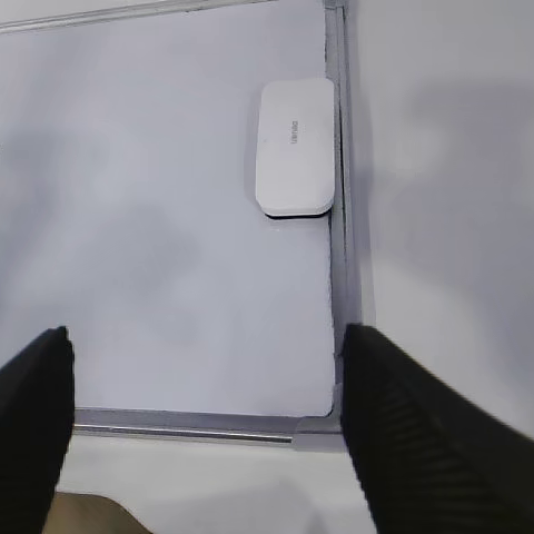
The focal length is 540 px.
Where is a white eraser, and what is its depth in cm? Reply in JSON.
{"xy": [295, 130], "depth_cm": 44.3}
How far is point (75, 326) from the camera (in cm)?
43.4
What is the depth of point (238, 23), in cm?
56.3
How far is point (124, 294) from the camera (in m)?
0.439
